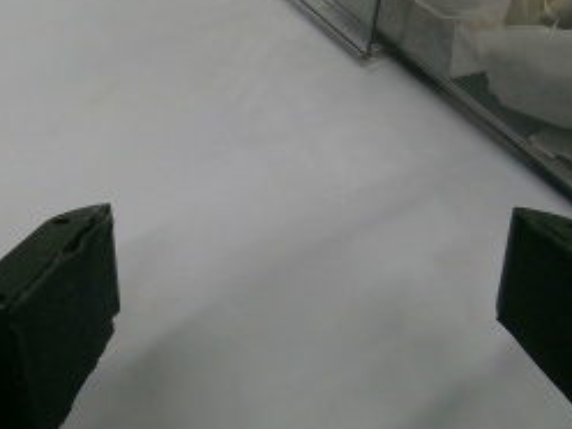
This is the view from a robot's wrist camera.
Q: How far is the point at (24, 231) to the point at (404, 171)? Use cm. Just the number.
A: 10.5
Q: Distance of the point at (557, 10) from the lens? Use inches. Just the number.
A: 4.6
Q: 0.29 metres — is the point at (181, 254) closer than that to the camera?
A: yes
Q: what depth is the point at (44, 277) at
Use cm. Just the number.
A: 6.7
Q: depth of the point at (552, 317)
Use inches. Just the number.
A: 3.3
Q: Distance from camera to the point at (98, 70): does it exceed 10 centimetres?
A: yes
